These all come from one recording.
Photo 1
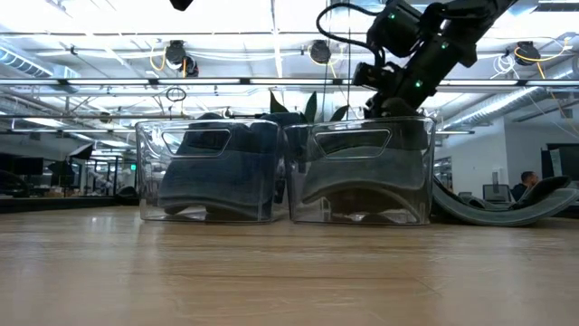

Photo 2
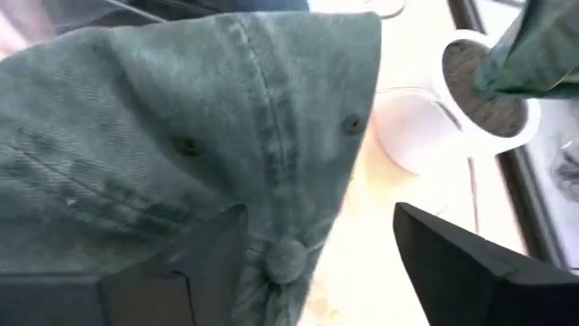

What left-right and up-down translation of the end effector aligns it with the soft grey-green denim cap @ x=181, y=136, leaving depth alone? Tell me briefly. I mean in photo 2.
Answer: I'd say 1.8 inches to the left and 1.2 inches up.
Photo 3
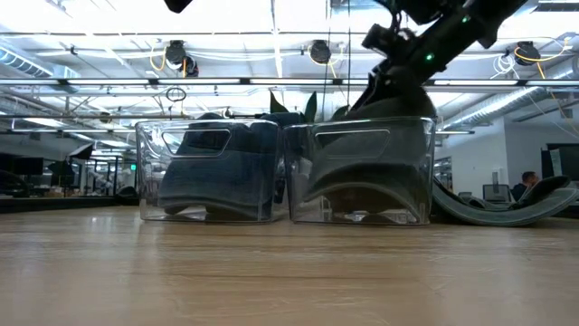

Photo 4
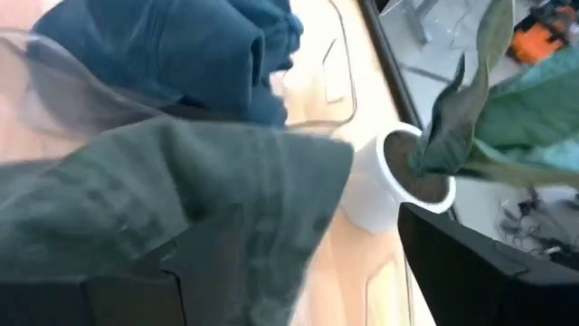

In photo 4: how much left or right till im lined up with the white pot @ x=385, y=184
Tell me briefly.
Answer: Around 2.7 inches to the right.
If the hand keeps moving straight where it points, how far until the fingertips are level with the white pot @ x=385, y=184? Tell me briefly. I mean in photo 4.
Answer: Looks like 5.2 inches.
